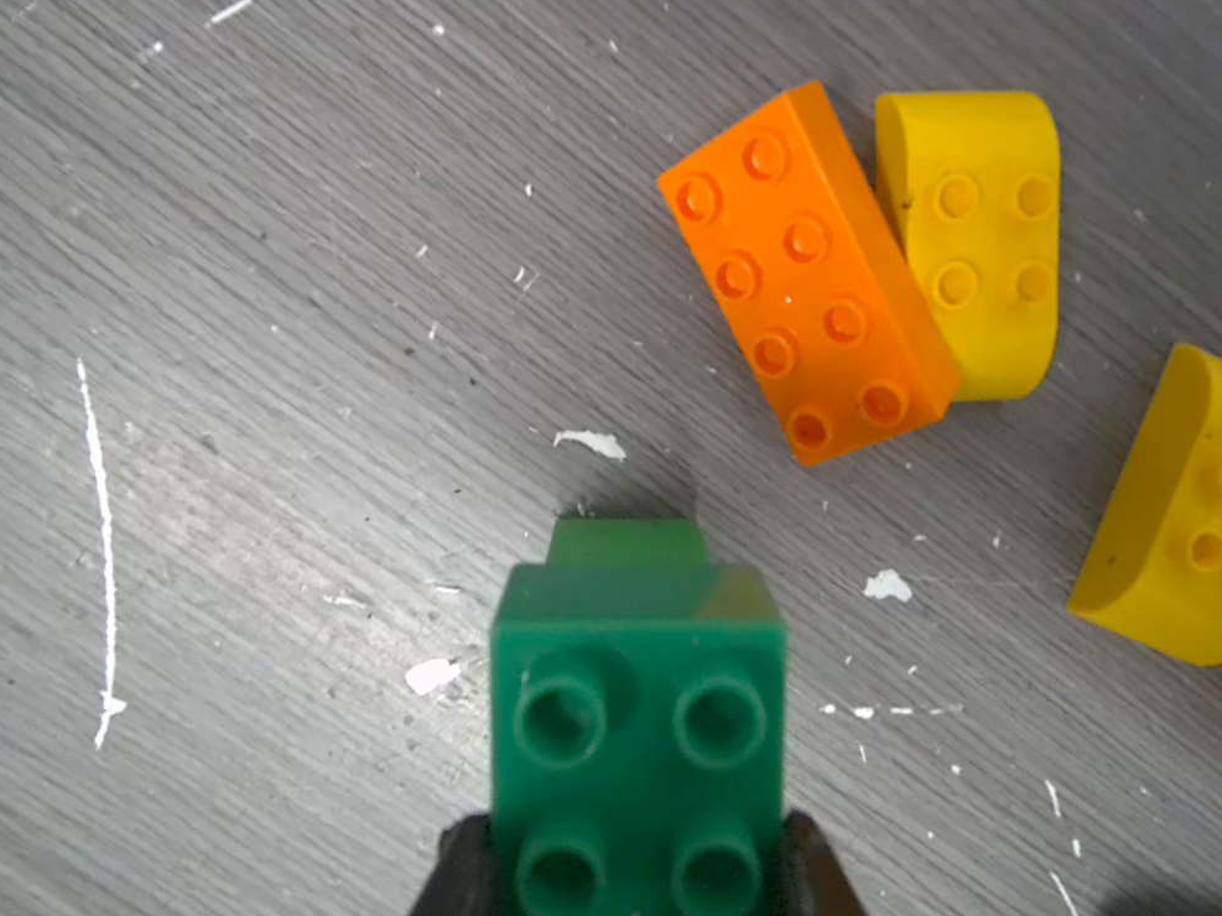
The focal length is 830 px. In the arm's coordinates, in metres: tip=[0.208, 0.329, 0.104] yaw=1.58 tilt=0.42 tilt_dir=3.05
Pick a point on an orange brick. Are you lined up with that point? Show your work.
Orange brick: pixel (776, 209)
Going straight down, the gripper lands at: (651, 854)
Offset right in the image ≈ 0.025 m
Offset up in the image ≈ 0.078 m
Image right, in the arm's axes = (cos(yaw), sin(yaw)) = (cos(1.58), sin(1.58)) = (-0.009, 1.000)
Image up, in the arm's axes = (-sin(yaw), cos(yaw)) = (-1.000, -0.009)
Move = offset right · image right + offset up · image up = 0.025 · (-0.009, 1.000) + 0.078 · (-1.000, -0.009) = (-0.078, 0.024) m
Target = tip + move = (0.208, 0.329) + (-0.078, 0.024) = (0.130, 0.353) m
Length of the move = √((-0.078)² + 0.024²) = 0.082 m
Lined up (within 0.02 m)? 0.082 ≥ 0.02, so no
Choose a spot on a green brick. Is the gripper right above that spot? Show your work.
Green brick: pixel (635, 638)
Going straight down, the gripper lands at: (651, 854)
Offset right in the image ≈ -0.003 m
Offset up in the image ≈ 0.027 m
Image right, in the arm's axes = (cos(yaw), sin(yaw)) = (cos(1.58), sin(1.58)) = (-0.009, 1.000)
Image up, in the arm's axes = (-sin(yaw), cos(yaw)) = (-1.000, -0.009)
Move = offset right · image right + offset up · image up = -0.003 · (-0.009, 1.000) + 0.027 · (-1.000, -0.009) = (-0.027, -0.003) m
Target = tip + move = (0.208, 0.329) + (-0.027, -0.003) = (0.181, 0.326) m
Length of the move = √((-0.027)² + (-0.003)²) = 0.027 m
Lined up (within 0.02 m)? 0.027 ≥ 0.02, so no
